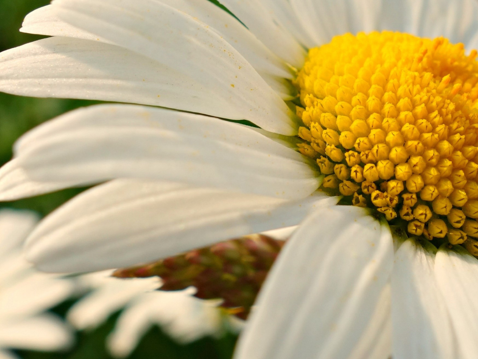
Is the white petal near x=160, y=151 at less than 8.4 centimeters from the camera? Yes
Range to the yellow disc floret near x=426, y=141? 5.9 centimeters
Looking at this photo, what's the depth of the spot at pixel x=176, y=31? 5.5 centimeters
Estimate, in the real 3D scene, the distance from the yellow disc floret near x=426, y=141 to the white petal near x=160, y=151. 1.8 centimeters
Estimate depth: the spot at pixel x=36, y=87. 5.3 centimeters
What depth would a depth sensor at the camera report for the spot at pixel x=344, y=349? 4.7 centimeters
Estimate the camera's range to the spot at pixel x=464, y=221. 5.9 centimeters
